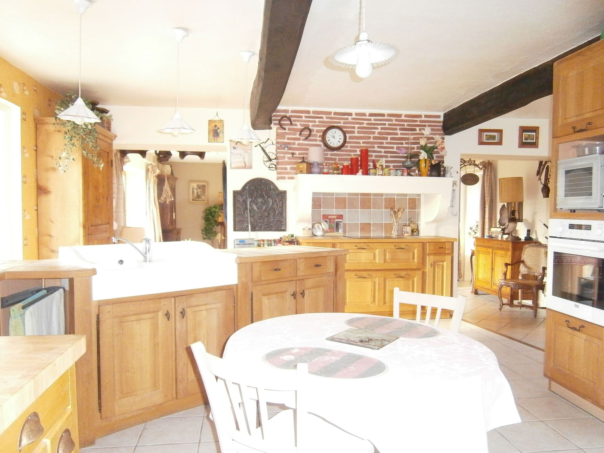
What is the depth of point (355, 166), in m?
5.176
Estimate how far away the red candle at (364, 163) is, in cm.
523.8
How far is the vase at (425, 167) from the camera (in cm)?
528.4
